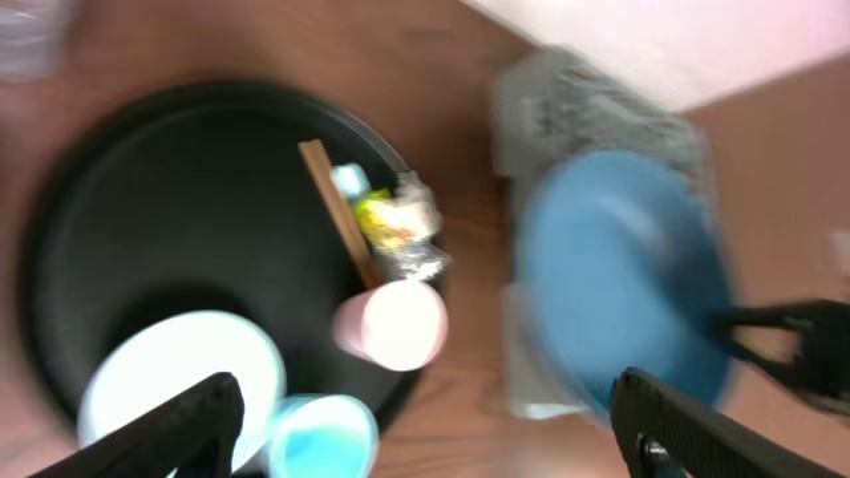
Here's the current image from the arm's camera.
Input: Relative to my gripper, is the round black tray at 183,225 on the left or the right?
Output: left
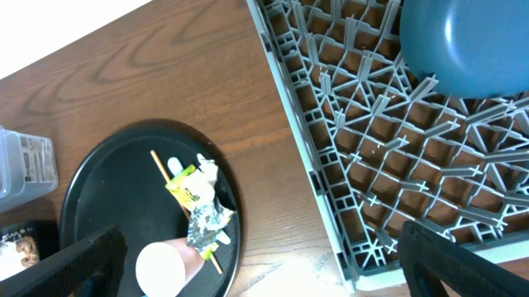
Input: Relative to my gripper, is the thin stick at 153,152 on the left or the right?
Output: left
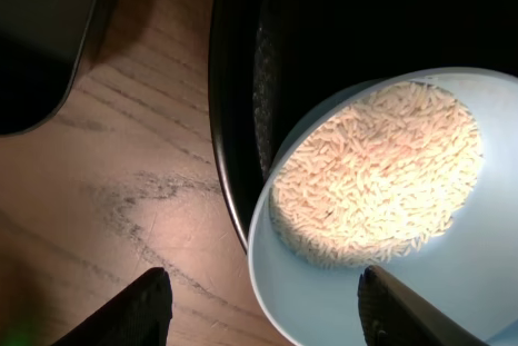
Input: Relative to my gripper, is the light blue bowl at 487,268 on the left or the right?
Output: right
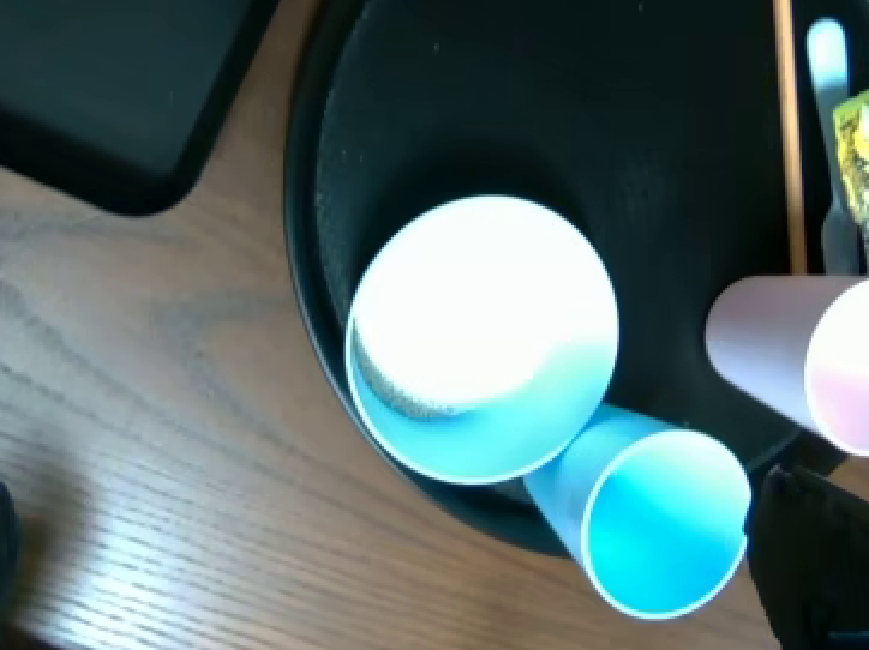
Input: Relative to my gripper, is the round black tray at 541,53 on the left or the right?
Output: right
